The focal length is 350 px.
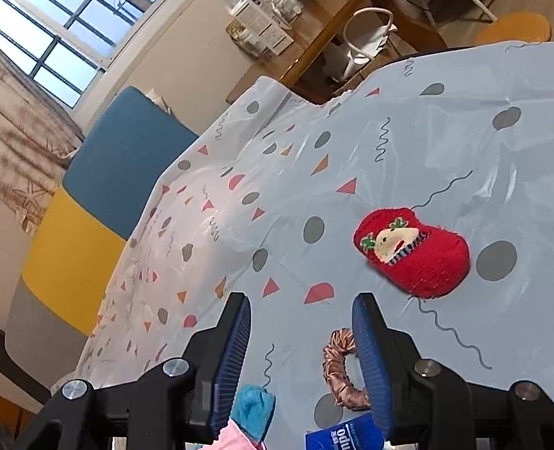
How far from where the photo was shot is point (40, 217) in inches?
42.57

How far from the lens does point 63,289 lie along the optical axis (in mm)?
978

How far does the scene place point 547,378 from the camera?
0.434 feet

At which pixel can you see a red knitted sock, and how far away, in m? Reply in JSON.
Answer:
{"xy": [412, 253], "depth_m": 0.235}

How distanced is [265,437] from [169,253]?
0.402 m

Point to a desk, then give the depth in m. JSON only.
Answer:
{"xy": [336, 9], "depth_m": 0.795}

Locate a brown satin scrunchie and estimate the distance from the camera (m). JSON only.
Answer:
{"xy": [340, 371], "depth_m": 0.247}

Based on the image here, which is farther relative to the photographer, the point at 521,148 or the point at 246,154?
the point at 246,154

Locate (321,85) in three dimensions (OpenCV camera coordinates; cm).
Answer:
(12.7, -40.5, 94.0)

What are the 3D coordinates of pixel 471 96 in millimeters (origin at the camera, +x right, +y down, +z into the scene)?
(197, -130, 292)

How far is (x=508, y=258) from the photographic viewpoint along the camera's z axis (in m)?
0.192

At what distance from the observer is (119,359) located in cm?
71.4

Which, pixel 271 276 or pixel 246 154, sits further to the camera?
pixel 246 154

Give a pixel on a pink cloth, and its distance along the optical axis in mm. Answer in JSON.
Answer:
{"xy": [232, 449], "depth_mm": 260}

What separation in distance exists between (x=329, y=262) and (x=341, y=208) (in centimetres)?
6.4

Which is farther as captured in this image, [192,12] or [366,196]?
[192,12]

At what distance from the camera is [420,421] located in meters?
0.064

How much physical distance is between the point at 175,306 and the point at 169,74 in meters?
0.964

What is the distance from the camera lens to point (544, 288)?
0.161 meters

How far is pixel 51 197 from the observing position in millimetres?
1079

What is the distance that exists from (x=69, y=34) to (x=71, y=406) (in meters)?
1.506
